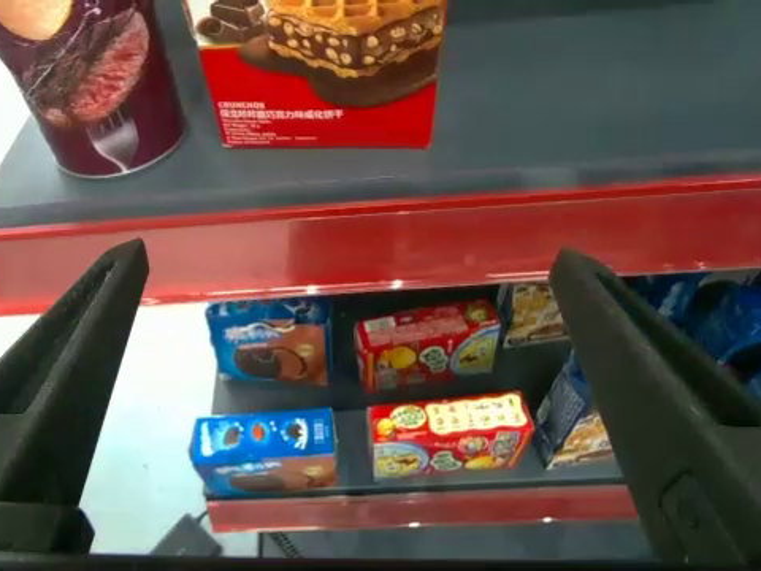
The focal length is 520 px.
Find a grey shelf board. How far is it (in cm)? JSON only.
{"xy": [601, 92], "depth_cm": 24.6}
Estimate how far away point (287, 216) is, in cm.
21.9
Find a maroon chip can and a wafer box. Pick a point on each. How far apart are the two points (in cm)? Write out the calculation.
Maroon chip can: pixel (80, 46), depth ≈ 19.2 cm
Wafer box: pixel (319, 65), depth ≈ 20.5 cm
Gap in the image plane ≈ 8.9 cm
Depth gap = 20.5 − 19.2 = 1.3 cm
Distance = √(gap in the image plane² + depth gap²) = √(8.9² + 1.3²) = 9.0 cm
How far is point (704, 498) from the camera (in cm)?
7.6
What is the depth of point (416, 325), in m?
0.550
